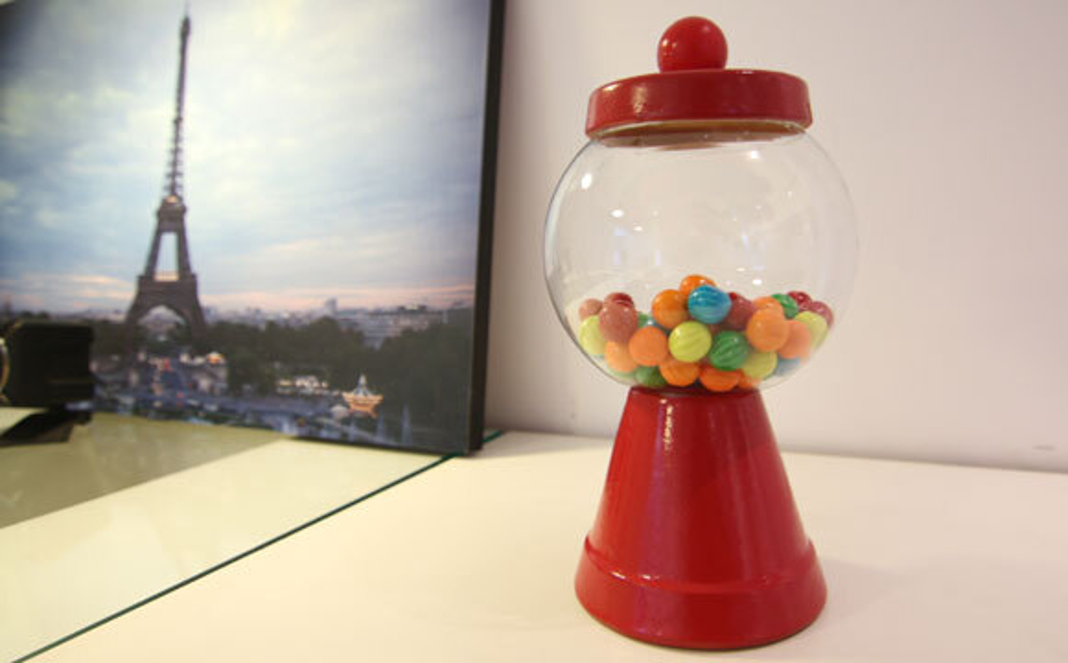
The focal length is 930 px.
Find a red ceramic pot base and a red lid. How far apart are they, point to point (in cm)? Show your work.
Red ceramic pot base: pixel (698, 527), depth ≈ 42.7 cm
Red lid: pixel (696, 87), depth ≈ 40.7 cm
Offset in the image plane ≈ 19.6 cm
Depth offset = 42.7 - 40.7 = 2.0 cm
Distance = √(offset in the image plane² + depth offset²) = √(19.6² + 2.0²) = 19.7 cm
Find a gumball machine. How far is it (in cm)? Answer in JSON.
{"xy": [700, 337], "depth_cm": 41.9}
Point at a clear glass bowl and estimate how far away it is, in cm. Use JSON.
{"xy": [700, 255], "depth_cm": 43.8}
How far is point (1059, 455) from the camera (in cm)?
65.4
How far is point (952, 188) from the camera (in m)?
0.653
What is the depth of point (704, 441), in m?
0.435
